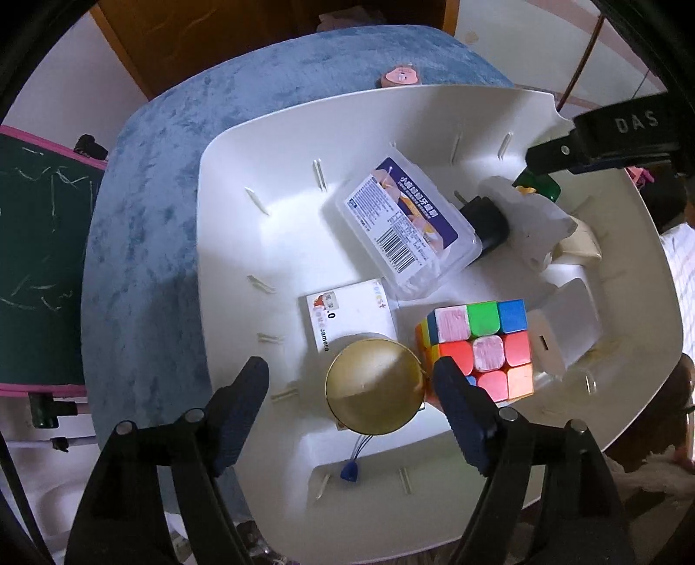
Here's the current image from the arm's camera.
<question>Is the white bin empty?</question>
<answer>No, it isn't.</answer>
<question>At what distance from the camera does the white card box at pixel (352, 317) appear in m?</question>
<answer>Approximately 0.16 m.</answer>
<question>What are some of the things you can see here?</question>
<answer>There is a white bin holding a puzzle cube, a clear plastic box with a label, a small white box and a round gold-coloured object, among other things.</answer>
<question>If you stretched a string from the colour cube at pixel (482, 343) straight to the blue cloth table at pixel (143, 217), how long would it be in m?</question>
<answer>~0.33 m</answer>
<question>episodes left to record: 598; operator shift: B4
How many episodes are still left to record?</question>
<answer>598 episodes</answer>
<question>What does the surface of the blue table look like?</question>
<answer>It has a mottled, cloudy pattern in lighter and darker blue.</answer>
